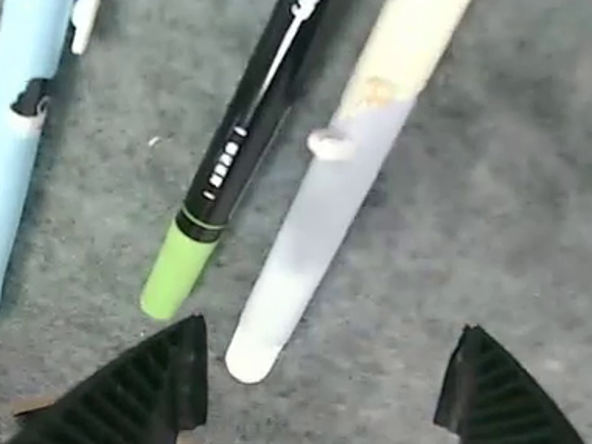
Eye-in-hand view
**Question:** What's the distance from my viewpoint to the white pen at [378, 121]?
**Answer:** The camera is 5.4 in from the white pen at [378, 121].

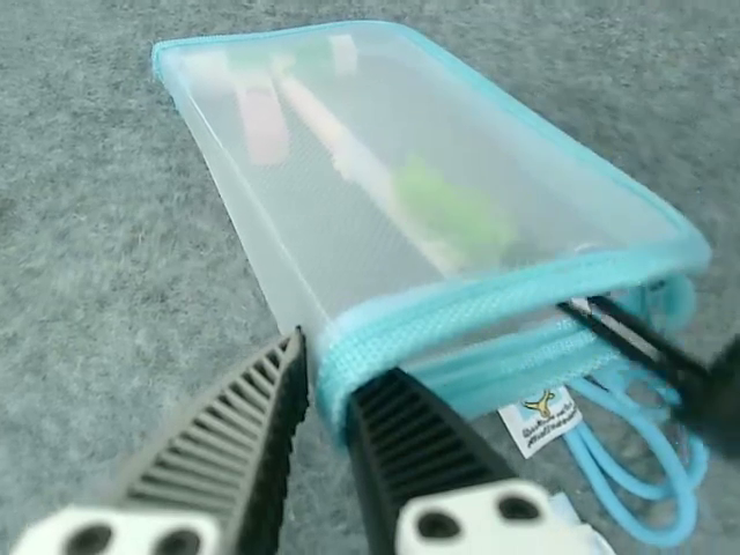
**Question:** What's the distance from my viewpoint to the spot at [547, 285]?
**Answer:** The camera is 4.9 in from the spot at [547, 285].

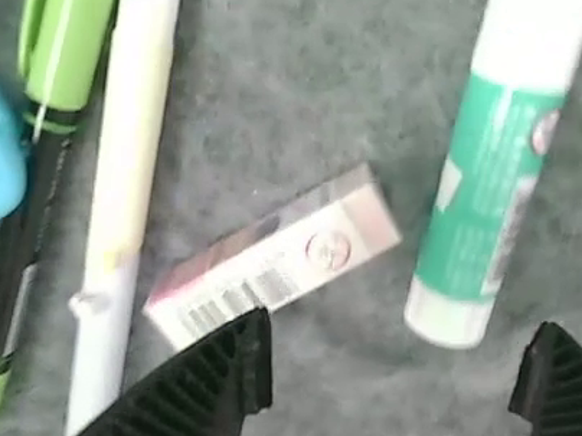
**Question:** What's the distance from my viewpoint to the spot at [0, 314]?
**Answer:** The camera is 6.6 in from the spot at [0, 314].

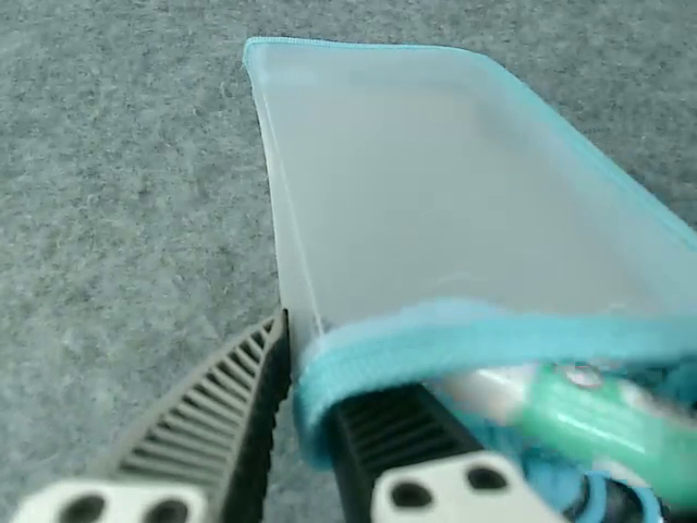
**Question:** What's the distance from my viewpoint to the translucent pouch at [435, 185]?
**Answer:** The camera is 8.0 in from the translucent pouch at [435, 185].

